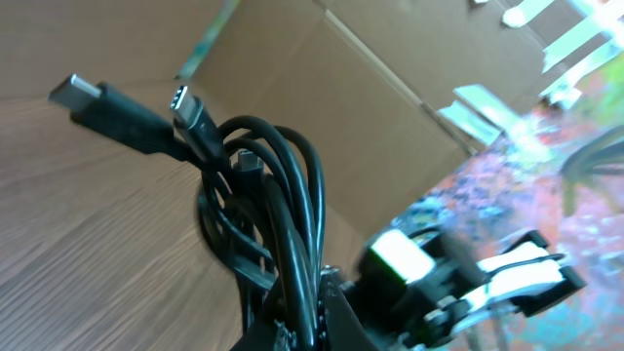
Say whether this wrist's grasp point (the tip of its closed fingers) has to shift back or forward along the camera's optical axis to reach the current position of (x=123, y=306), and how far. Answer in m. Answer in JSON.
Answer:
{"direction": "forward", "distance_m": 0.347}

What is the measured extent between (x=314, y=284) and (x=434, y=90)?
0.93m

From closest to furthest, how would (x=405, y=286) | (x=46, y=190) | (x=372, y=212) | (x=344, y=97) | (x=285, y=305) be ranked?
1. (x=285, y=305)
2. (x=405, y=286)
3. (x=46, y=190)
4. (x=344, y=97)
5. (x=372, y=212)

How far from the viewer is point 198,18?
0.84 m

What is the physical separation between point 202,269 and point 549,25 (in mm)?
985

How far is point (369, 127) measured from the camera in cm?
97.0

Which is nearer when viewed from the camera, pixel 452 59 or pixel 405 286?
pixel 405 286

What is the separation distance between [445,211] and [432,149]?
8.52 inches

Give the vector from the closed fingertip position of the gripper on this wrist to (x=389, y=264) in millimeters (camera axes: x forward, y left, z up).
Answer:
(128, -55, -29)

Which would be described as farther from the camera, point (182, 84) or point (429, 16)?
point (182, 84)

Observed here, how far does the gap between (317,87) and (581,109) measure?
2.371ft

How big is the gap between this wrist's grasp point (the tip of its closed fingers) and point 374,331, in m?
0.17

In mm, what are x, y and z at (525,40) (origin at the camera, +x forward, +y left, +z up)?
(806, -545, 349)

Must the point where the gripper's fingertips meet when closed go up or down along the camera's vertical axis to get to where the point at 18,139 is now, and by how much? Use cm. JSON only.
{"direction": "up", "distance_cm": 9.2}

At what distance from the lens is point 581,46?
31.01 inches

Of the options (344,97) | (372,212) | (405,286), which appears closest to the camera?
(405,286)

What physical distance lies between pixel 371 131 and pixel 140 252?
702 millimetres

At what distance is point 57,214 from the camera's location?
468 millimetres

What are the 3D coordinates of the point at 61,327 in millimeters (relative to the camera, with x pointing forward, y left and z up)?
(382, 306, -184)

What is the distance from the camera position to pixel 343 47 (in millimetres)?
905

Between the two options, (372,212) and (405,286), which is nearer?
(405,286)

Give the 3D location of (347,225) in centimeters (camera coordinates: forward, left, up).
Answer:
(108.3, -11.8, -16.9)

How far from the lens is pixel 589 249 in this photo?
3.187ft

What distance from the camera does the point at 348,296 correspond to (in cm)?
24.9

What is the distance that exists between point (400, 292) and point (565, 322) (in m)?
1.25

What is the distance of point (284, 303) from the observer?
0.231ft

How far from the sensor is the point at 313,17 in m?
0.90
